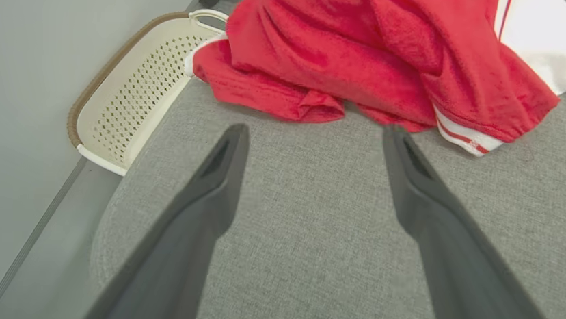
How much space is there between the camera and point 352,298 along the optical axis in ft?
0.67

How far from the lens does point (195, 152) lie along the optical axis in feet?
0.83

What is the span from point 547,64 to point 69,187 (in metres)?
0.65

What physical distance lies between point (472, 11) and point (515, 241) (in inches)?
5.74

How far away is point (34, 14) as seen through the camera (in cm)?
41.4

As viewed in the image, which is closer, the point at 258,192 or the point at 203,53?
the point at 258,192

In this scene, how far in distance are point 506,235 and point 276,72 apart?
0.18 meters

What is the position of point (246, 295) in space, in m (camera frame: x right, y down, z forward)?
(-0.022, 0.081, 0.213)

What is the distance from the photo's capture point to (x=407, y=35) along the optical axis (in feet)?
0.64

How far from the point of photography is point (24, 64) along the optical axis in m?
0.42

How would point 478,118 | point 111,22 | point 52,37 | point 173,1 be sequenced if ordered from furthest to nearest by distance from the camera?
point 173,1 → point 111,22 → point 52,37 → point 478,118

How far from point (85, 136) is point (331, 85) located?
45.7 cm

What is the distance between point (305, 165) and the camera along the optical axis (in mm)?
234

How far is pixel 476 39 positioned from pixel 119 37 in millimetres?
562

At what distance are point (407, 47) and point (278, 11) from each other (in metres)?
0.09

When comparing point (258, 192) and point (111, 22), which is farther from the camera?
point (111, 22)

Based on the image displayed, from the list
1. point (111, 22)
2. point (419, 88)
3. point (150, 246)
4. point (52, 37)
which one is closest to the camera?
point (150, 246)

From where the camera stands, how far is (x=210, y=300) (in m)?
0.22

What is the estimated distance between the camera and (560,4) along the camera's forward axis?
0.23 m

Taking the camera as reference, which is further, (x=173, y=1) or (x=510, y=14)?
(x=173, y=1)

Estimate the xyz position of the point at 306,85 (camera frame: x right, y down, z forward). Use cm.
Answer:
(1.6, -5.2, 22.7)

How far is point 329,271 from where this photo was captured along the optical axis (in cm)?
20.9

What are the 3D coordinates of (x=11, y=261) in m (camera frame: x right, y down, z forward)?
(-0.390, 0.146, 0.508)
